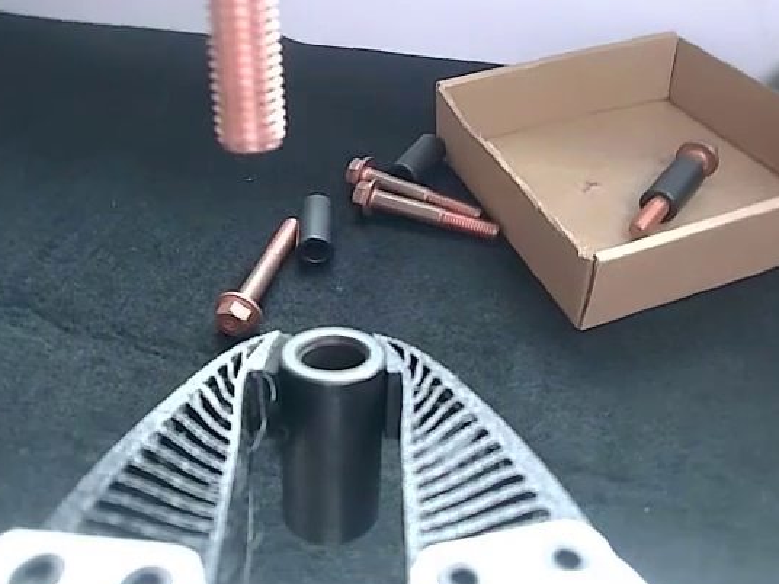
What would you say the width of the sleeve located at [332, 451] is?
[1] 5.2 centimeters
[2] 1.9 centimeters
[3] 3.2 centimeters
2
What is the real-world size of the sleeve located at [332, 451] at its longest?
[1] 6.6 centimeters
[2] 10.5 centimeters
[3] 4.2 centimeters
3
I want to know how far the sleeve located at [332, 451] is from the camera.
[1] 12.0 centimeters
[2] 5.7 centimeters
1
